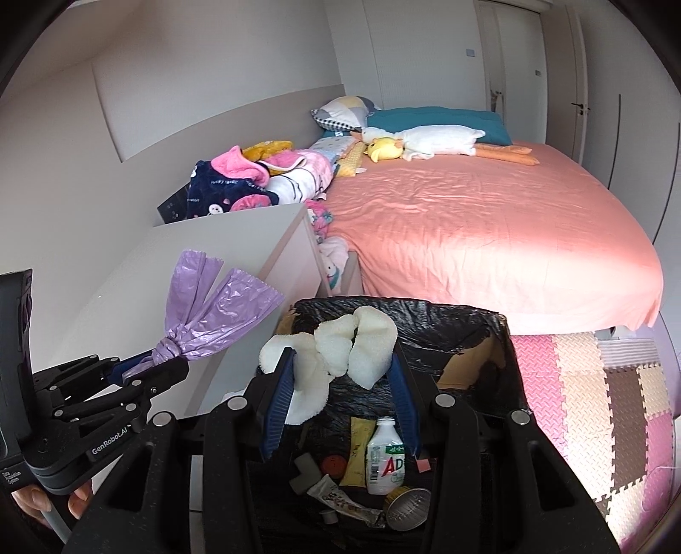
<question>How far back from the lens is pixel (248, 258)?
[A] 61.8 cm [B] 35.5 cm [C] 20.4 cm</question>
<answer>[B]</answer>
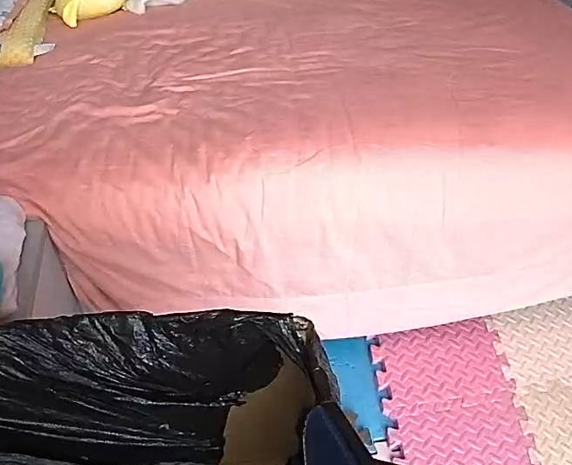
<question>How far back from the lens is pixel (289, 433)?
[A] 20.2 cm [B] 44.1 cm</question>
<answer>[B]</answer>
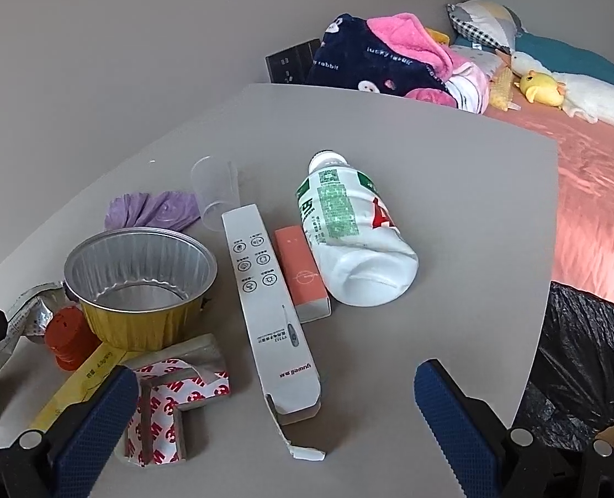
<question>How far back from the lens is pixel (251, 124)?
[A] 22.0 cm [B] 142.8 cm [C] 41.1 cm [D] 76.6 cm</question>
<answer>[C]</answer>
